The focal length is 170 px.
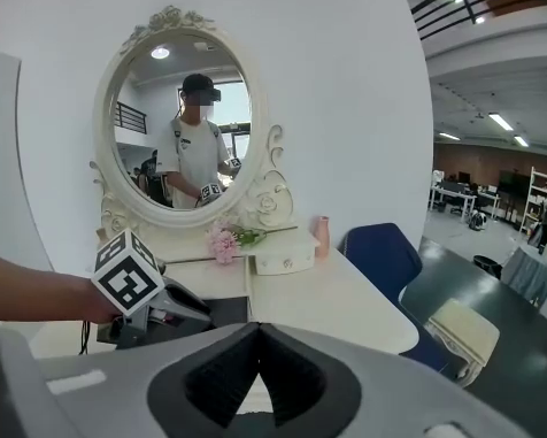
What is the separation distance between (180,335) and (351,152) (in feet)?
2.157

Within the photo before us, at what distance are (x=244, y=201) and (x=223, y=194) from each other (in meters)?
0.066

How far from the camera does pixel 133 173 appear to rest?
1.514 ft

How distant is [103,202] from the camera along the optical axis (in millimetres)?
428

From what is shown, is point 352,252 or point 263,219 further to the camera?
point 352,252

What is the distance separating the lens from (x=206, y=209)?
0.505 meters

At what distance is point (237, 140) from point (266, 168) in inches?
4.99

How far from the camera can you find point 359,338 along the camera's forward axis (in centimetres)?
26.5

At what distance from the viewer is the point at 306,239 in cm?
48.8

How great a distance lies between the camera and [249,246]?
458 mm

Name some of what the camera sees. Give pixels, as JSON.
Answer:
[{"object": "ornate oval mirror", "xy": [179, 136]}]

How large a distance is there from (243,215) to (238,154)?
18.9 cm

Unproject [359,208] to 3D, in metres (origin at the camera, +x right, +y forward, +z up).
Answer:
(0.320, 0.627, 0.043)

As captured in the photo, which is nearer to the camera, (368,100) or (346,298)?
(346,298)

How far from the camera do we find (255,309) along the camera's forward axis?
1.156 feet

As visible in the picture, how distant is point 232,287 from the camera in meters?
0.324

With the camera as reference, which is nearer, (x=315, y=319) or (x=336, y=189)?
(x=315, y=319)

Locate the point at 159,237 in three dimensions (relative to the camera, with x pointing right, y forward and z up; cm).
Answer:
(-37.3, 49.9, -5.3)
